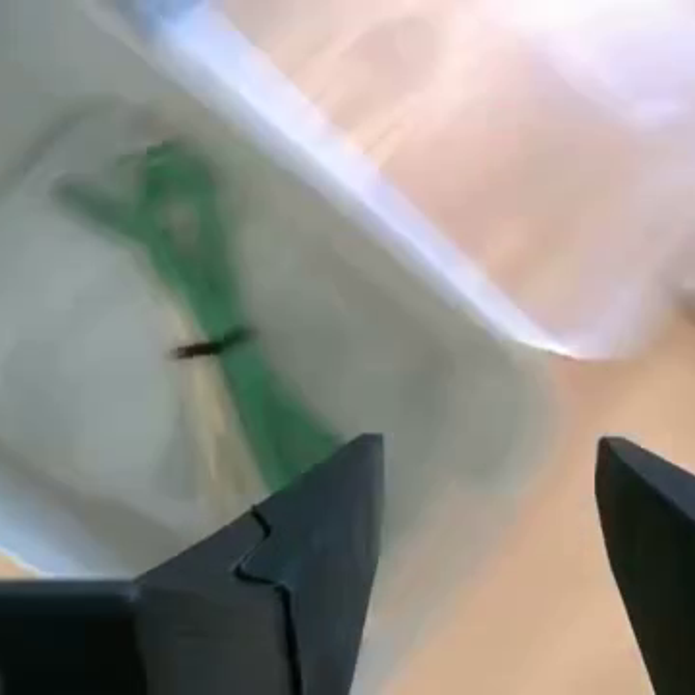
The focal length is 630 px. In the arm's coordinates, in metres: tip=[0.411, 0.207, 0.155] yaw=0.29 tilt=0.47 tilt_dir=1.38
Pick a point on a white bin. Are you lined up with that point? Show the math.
White bin: at (45, 58)
Going straight down, the gripper lands at: (372, 425)
Gap right in the picture ≈ -0.122 m
Gap up in the picture ≈ 0.136 m
Picture right, in the arm's axes = (cos(yaw), sin(yaw)) = (cos(0.29), sin(0.29)) = (0.958, 0.286)
Picture up, in the arm's axes = (-sin(yaw), cos(yaw)) = (-0.286, 0.958)
Move = gap right × picture right + gap up × picture up = -0.122 × (0.958, 0.286) + 0.136 × (-0.286, 0.958) = (-0.156, 0.095) m
Target = tip + move = (0.411, 0.207) + (-0.156, 0.095) = (0.255, 0.302) m
Length of the move = √((-0.156)² + 0.095²) = 0.183 m
Lined up (within 0.02 m)? 0.183 ≥ 0.02, so no
